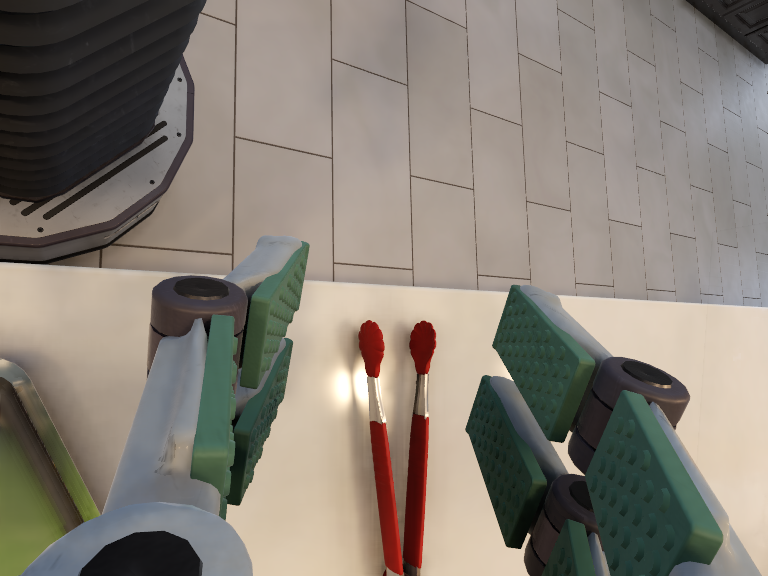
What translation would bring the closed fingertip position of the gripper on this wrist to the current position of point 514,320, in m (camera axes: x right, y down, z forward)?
(0.033, -0.013, 0.003)

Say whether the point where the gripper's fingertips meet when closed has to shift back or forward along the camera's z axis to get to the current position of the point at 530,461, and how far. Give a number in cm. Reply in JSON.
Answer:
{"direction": "back", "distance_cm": 1.7}

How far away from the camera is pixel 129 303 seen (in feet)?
0.847

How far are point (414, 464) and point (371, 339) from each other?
0.095 m

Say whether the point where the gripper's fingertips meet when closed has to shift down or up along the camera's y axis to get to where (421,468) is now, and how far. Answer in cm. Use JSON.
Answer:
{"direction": "down", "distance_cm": 10.3}

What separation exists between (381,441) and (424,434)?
35 millimetres

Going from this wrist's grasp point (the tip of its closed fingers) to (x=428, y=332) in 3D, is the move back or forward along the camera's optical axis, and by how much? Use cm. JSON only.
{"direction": "forward", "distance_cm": 21.9}

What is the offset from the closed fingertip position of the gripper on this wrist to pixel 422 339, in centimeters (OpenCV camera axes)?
(2.5, 1.6, 22.4)

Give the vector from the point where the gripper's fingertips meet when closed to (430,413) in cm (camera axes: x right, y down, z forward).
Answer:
(3.3, 7.4, 23.8)

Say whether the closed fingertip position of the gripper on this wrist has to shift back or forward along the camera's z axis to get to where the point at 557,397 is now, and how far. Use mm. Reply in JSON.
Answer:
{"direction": "back", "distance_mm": 27}

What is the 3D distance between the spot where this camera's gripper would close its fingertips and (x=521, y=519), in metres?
0.046

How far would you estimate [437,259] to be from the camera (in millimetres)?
1597

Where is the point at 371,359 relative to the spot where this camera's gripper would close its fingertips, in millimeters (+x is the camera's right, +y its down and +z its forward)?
(-11, 26, 192)

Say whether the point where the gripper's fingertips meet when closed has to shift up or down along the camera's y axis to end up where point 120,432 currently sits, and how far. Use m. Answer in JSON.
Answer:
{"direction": "down", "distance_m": 0.054}

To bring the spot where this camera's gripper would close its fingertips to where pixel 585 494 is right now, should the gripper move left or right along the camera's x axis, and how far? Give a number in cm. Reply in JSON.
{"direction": "right", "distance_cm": 4.0}

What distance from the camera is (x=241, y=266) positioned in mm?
103

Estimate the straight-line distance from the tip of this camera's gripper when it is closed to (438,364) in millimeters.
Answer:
253

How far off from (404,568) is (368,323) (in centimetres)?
17.1

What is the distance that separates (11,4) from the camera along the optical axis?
336mm

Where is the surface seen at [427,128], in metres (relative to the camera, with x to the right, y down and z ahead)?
(0.149, -0.545, 1.634)
